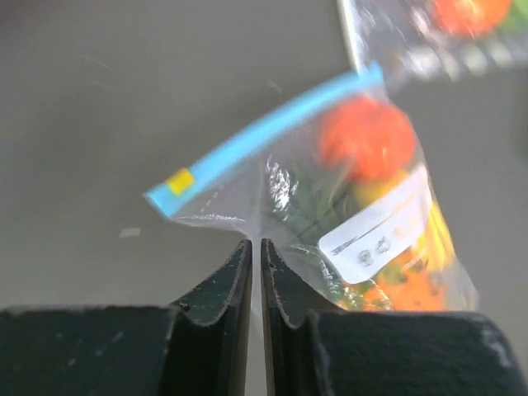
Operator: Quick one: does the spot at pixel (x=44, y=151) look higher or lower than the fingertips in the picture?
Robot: higher
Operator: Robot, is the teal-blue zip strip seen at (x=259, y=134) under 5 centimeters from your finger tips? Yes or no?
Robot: no
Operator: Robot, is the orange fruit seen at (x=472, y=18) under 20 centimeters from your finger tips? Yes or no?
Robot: no
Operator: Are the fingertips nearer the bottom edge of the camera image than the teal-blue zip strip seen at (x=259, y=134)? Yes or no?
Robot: yes
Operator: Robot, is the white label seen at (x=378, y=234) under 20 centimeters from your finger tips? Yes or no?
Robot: yes
